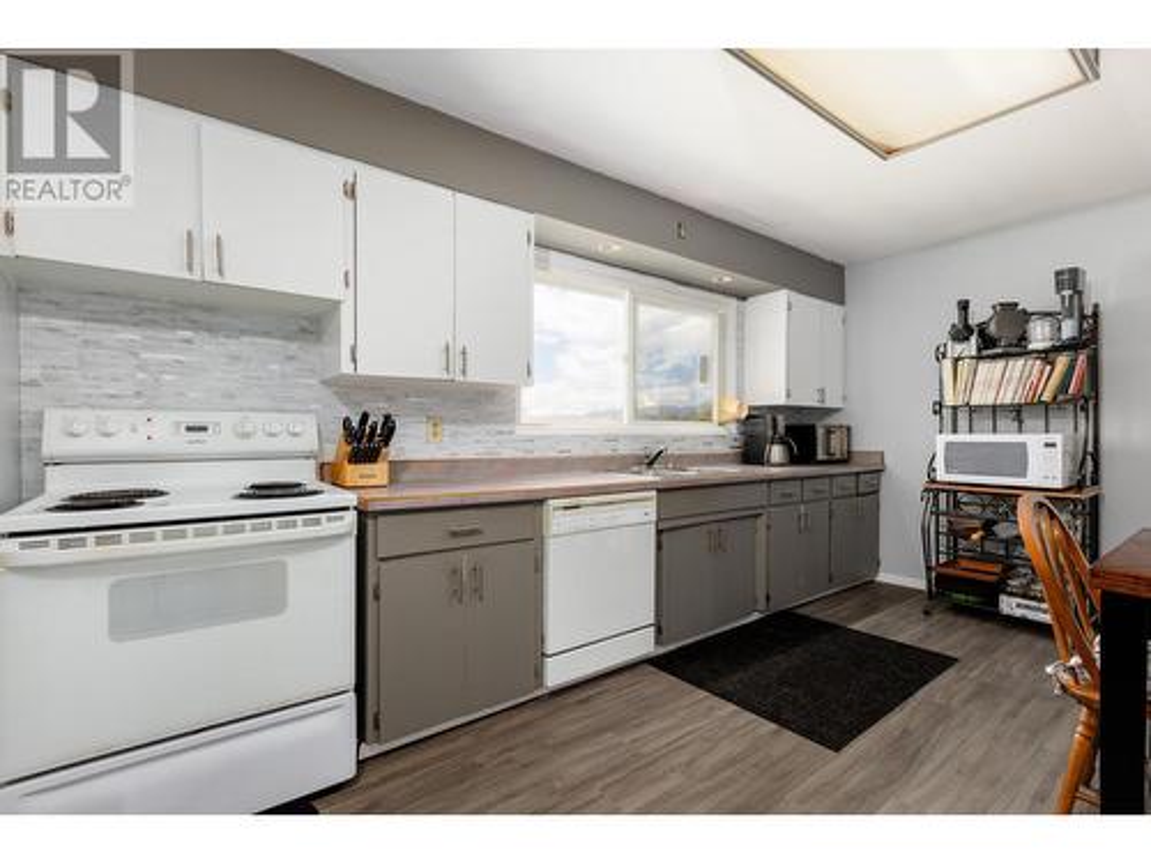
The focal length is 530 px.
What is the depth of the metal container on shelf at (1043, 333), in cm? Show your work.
Edge pixels: (1043, 313), (1043, 349)
Real span across the line of sight ≈ 20.4 cm
Apparent span = 349 - 313 = 36 px
Depth = focal length × real span / apparent span = 530 × 20.4 / 36 = 300.3 cm
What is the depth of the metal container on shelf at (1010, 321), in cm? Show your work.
Edge pixels: (1007, 300), (1007, 347)
Real span across the line of sight ≈ 28.0 cm
Apparent span = 347 - 300 = 47 px
Depth = focal length × real span / apparent span = 530 × 28.0 / 47 = 315.7 cm
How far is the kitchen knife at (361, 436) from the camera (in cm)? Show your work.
Edge pixels: (364, 410), (358, 462)
Real span across the line of sight ≈ 20.1 cm
Apparent span = √((364 - 358)² + (462 - 410)²) = 52 px
Depth = focal length × real span / apparent span = 530 × 20.1 / 52 = 204.9 cm
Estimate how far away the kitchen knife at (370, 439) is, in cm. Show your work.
Edge pixels: (372, 419), (368, 463)
Real span across the line of sight ≈ 17.2 cm
Apparent span = √((372 - 368)² + (463 - 419)²) = 44 px
Depth = focal length × real span / apparent span = 530 × 17.2 / 44 = 207.2 cm
